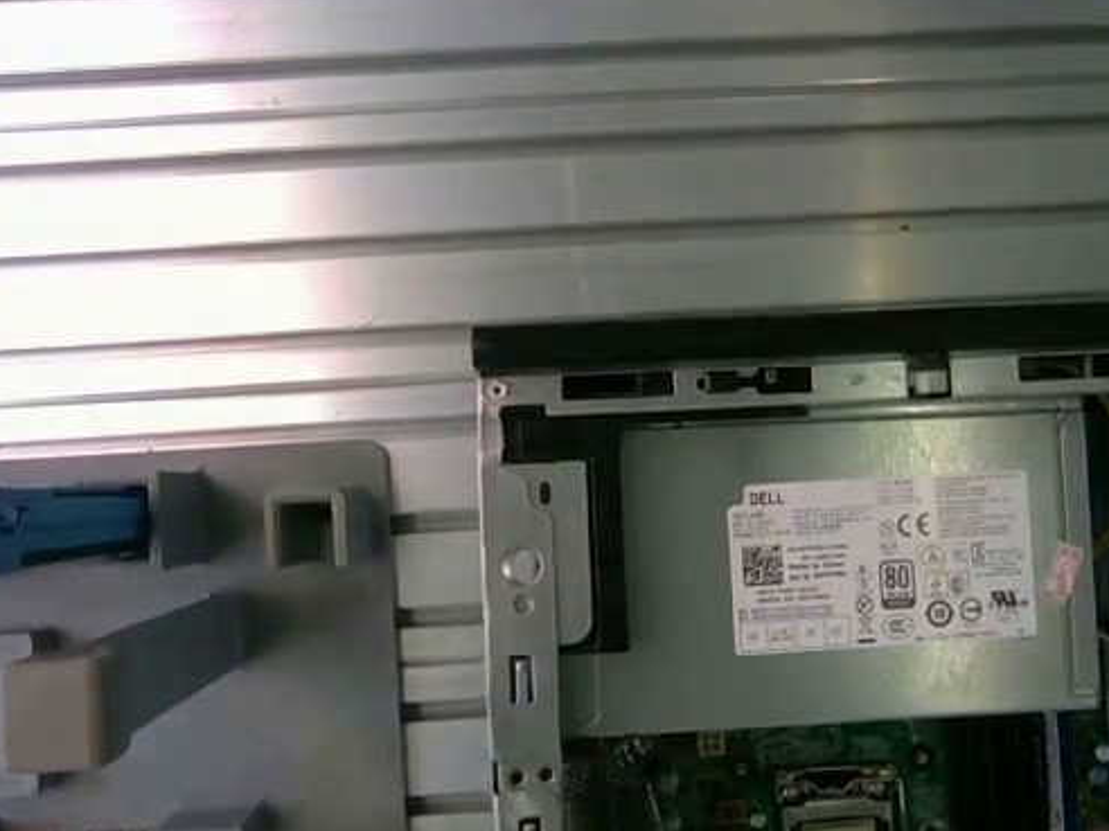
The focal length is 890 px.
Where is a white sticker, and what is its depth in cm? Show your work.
Location: (846, 564)
Opposite edges: (730, 571), (1032, 552)
Size in pixels = √((1032 − 730)² + (571 − 552)²) = 303 px
Actual size ≈ 7.7 cm
Distance = focal length × actual size ÷ size in pixels = 890 × 7.7 ÷ 303 = 22.6 cm
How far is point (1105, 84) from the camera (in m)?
0.39
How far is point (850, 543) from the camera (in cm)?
22.3
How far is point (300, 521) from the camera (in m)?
0.35
